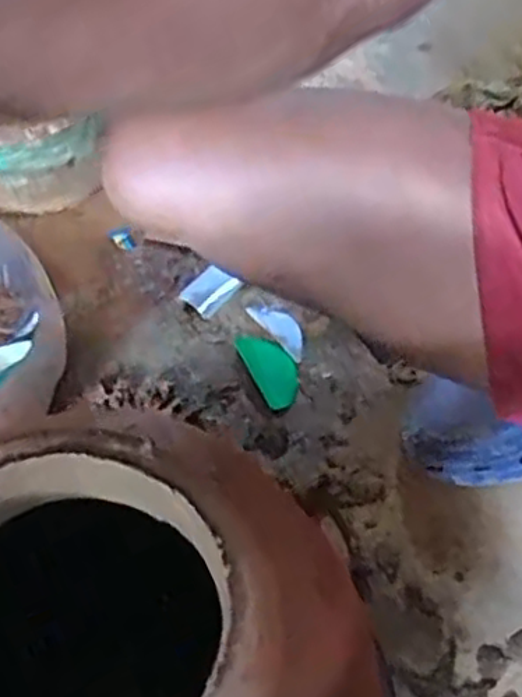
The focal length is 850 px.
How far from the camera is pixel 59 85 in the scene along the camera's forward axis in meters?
0.307

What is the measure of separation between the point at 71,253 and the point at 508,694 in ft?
1.898

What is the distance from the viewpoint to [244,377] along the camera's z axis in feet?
2.618

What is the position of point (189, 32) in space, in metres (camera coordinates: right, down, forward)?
(-0.028, -0.124, 0.337)

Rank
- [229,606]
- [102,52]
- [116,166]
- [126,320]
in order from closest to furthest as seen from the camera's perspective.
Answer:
[229,606] < [102,52] < [116,166] < [126,320]

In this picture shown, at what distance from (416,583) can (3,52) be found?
55.4 cm

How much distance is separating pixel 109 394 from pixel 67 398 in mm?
38

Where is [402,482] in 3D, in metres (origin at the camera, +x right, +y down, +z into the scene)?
(0.126, 0.119, 0.748)

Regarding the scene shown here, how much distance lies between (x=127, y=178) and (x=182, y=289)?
34.4 cm

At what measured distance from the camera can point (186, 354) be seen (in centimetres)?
81.4

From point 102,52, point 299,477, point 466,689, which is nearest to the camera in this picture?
point 102,52

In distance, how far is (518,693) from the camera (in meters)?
0.647

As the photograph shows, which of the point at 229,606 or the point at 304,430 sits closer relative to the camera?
the point at 229,606

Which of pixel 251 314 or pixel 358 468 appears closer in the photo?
pixel 358 468

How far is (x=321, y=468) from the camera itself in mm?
750

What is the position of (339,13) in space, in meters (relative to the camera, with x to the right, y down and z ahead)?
(0.035, -0.146, 0.373)

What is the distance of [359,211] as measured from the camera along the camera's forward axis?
0.517 m

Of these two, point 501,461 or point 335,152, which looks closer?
point 335,152

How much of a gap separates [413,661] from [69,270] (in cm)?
49.7

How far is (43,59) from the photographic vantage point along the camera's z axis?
297 millimetres

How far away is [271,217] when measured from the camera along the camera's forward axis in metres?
0.522

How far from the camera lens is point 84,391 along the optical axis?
782 millimetres

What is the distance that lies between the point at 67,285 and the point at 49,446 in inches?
22.21
